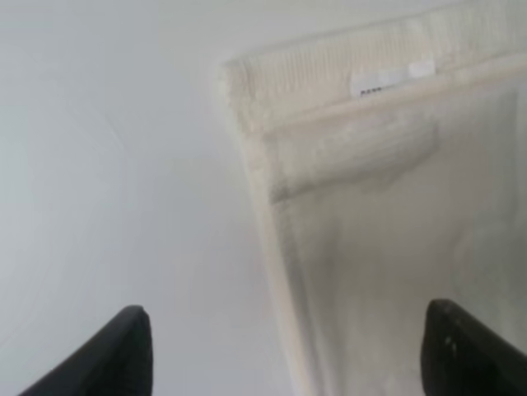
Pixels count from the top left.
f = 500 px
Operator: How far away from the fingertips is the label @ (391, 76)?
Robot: Something like 9 centimeters.
